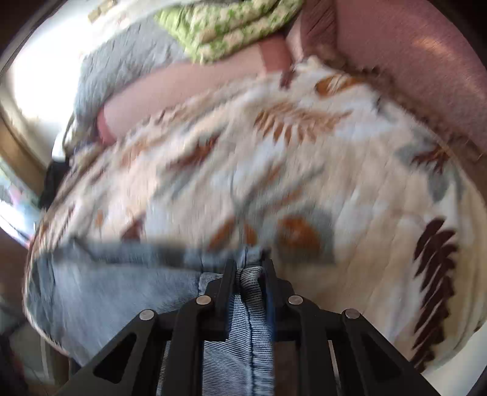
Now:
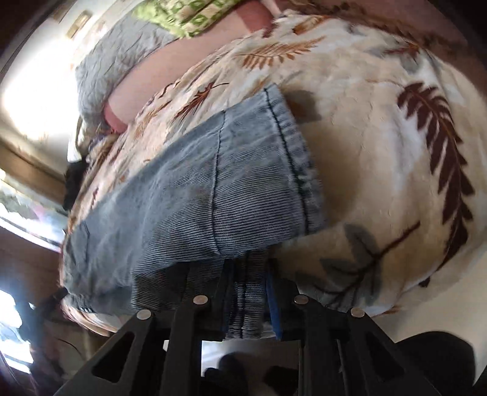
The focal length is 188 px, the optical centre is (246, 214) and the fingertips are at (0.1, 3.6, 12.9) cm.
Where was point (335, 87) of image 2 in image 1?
[357, 215]
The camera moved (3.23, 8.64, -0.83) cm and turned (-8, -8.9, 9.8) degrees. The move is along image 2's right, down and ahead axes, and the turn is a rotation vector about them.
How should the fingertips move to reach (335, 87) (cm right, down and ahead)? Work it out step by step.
Match in image 1: (357, 215)
Lens distortion: too large to triangulate
Estimated depth: about 13.5 cm
Right of the camera: about 8.6 cm
Down from the camera: about -12.3 cm
From the fingertips = (right, down, depth) - fingertips = (8.6, -12.3, 13.5) - (0.1, 3.6, 12.9) = (8.5, -15.9, 0.6) cm
If I closed now, would that point be between the fingertips? no
